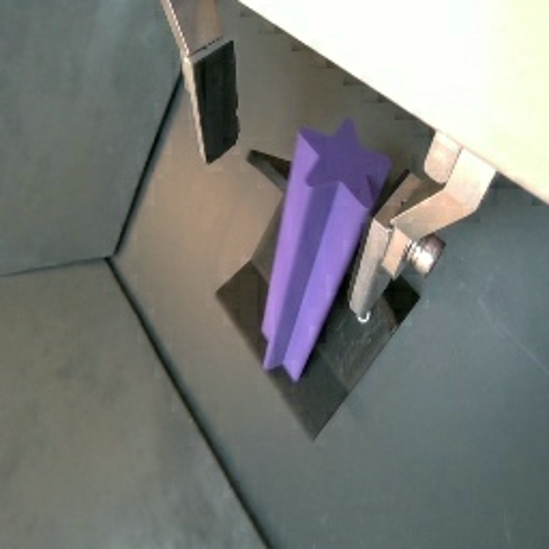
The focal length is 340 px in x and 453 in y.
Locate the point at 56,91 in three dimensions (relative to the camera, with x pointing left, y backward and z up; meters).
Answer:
(0.211, -0.331, 0.137)

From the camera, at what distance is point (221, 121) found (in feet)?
0.515

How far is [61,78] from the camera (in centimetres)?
32.6

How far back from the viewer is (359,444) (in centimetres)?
26.9

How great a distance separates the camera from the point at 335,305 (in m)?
0.263

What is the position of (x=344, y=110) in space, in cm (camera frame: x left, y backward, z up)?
(-5.8, -25.5, 9.4)

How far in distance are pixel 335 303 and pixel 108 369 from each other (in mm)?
266

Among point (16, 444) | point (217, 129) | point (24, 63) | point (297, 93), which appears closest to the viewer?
point (217, 129)

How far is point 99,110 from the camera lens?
340mm

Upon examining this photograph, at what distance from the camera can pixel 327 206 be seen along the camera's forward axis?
14.9 centimetres

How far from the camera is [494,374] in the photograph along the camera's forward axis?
21.6 centimetres

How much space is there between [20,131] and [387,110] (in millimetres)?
361

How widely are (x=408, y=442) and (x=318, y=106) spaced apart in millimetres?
206

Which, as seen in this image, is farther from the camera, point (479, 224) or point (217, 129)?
point (479, 224)

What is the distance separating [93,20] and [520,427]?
0.418 m

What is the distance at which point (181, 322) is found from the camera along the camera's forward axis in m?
0.365

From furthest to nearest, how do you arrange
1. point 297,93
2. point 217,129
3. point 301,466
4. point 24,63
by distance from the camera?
point 24,63
point 301,466
point 297,93
point 217,129

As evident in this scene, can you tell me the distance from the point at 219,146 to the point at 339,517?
249 mm

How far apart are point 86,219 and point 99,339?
107 millimetres

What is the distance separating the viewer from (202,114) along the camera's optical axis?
150 mm

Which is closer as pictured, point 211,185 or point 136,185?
point 211,185

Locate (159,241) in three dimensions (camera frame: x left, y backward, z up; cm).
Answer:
(12.1, -37.3, 2.8)

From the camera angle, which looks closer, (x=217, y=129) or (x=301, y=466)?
(x=217, y=129)
